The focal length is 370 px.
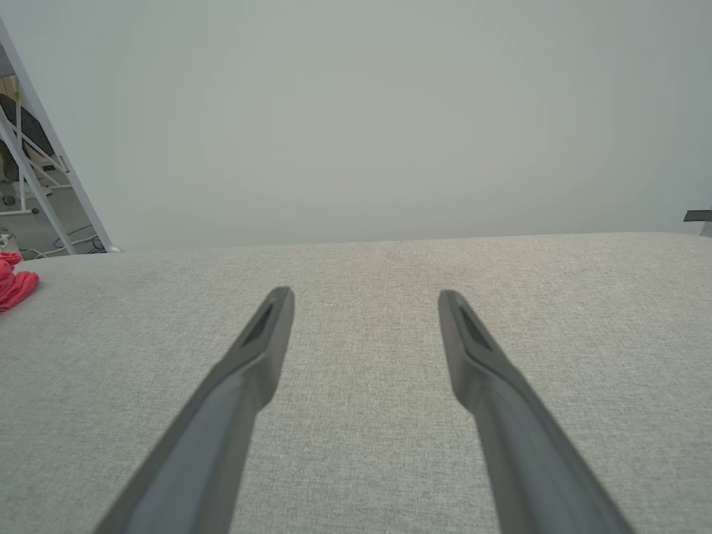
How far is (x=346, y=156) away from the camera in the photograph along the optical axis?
0.627m

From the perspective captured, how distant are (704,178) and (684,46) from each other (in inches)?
8.19

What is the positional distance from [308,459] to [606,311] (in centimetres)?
26.1

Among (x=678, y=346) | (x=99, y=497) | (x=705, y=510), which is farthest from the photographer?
(x=678, y=346)

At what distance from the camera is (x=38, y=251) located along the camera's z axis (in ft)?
4.987

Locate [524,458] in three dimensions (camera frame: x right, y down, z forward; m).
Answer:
(0.029, 0.033, 0.061)

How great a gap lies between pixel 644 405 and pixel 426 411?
135 mm

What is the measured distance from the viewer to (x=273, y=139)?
2.070 ft

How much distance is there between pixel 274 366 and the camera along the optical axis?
87 mm

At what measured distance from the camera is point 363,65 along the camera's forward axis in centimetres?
54.6

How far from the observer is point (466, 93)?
21.47 inches

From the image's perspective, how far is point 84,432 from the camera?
0.247 m

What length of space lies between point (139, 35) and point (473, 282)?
648 millimetres

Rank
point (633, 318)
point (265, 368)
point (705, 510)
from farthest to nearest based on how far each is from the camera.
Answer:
1. point (633, 318)
2. point (705, 510)
3. point (265, 368)

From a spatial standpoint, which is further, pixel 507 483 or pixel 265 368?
pixel 265 368

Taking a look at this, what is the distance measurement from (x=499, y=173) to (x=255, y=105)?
422mm

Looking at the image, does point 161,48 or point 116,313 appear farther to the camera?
point 161,48

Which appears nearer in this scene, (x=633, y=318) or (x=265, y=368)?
(x=265, y=368)

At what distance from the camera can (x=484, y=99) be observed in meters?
0.545

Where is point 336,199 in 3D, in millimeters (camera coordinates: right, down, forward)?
(-36, -126, 673)

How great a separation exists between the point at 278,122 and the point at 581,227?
21.71 inches

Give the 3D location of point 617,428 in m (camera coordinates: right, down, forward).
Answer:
(0.155, 0.096, 0.213)

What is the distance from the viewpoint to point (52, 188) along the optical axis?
2388 mm
